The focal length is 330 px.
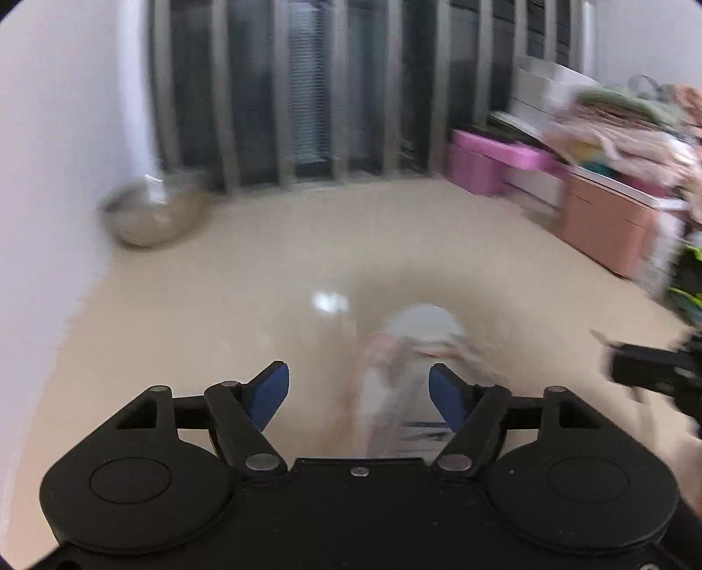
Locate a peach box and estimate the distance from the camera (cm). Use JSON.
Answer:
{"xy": [605, 223], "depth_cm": 42.5}

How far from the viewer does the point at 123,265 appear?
0.461m

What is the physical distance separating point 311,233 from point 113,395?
392 millimetres

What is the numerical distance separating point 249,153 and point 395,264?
47.2cm

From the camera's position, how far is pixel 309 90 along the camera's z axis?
64.3 cm

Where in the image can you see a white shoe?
[417,346]

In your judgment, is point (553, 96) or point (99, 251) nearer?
point (99, 251)

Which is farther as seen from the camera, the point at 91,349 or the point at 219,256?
the point at 219,256

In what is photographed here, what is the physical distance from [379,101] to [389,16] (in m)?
0.227

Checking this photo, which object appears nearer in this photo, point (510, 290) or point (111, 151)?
point (510, 290)

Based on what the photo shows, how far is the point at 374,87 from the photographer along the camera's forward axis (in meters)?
0.677

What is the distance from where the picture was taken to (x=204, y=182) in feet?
1.818

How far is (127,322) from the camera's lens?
33.9cm

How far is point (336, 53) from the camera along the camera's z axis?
0.585 m

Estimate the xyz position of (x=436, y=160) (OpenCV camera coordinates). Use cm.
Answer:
(20.3, -34.0, 80.2)

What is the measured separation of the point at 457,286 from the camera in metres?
0.406

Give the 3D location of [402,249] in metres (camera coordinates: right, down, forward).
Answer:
(0.065, -0.059, 0.489)

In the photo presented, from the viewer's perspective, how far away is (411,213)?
61.1 centimetres

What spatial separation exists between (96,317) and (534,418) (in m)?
0.495
